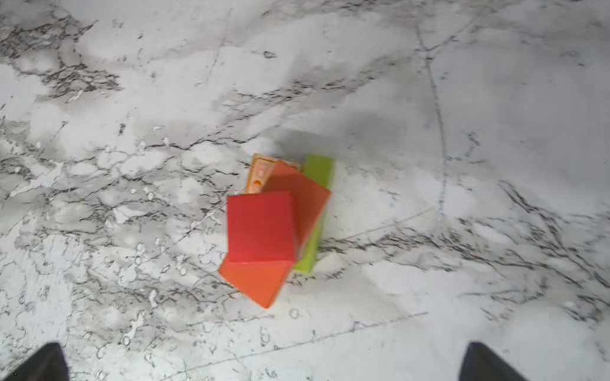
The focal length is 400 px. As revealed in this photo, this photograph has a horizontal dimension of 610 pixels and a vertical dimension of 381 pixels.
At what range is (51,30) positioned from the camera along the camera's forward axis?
0.922ft

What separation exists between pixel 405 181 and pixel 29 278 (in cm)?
26.2

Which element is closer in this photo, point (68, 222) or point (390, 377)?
point (390, 377)

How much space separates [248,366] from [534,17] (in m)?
0.257

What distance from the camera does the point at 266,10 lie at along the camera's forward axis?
259mm

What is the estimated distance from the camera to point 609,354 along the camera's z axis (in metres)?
0.226

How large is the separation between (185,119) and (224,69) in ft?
0.137

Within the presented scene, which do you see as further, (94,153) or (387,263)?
(94,153)

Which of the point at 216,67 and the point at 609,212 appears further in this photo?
the point at 216,67

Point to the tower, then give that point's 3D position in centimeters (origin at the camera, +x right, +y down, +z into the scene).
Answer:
[275, 223], at (-1.4, 1.3, 17.6)

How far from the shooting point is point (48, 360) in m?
0.087

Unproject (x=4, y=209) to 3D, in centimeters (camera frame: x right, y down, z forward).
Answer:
(-22.3, 1.3, 27.6)

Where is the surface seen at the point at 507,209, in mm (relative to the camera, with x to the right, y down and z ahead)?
(110, 8, 235)

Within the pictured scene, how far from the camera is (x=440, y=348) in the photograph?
23.5cm

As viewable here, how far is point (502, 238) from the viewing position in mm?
234

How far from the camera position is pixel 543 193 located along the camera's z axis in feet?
0.764

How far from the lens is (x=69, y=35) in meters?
0.279
